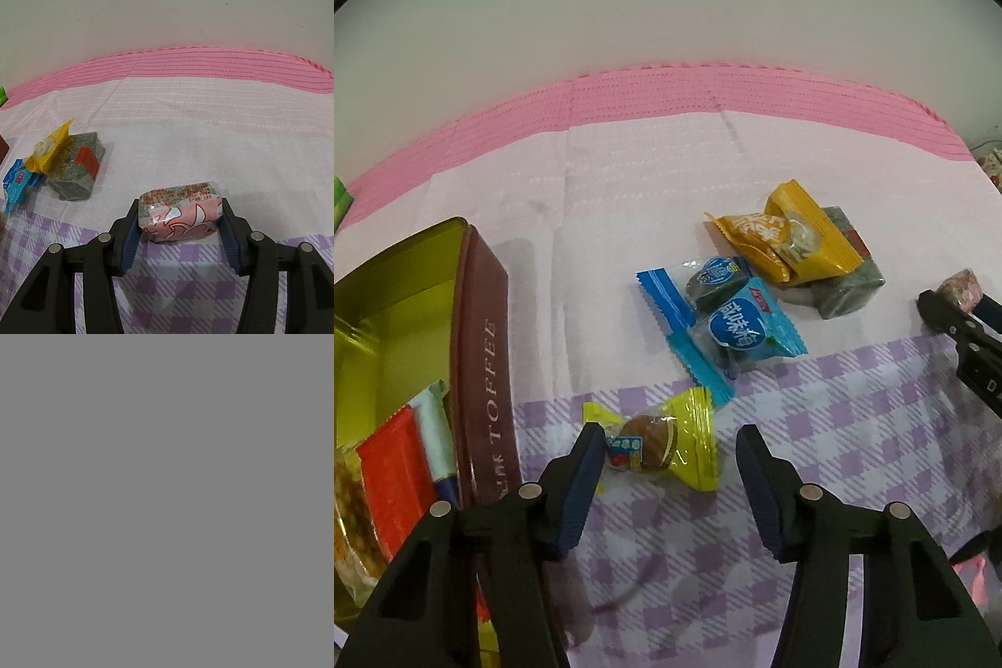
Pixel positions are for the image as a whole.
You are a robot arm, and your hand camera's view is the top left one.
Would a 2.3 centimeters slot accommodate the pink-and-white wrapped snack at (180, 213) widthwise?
No.

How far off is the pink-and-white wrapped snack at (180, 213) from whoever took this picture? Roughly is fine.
0.09 meters.

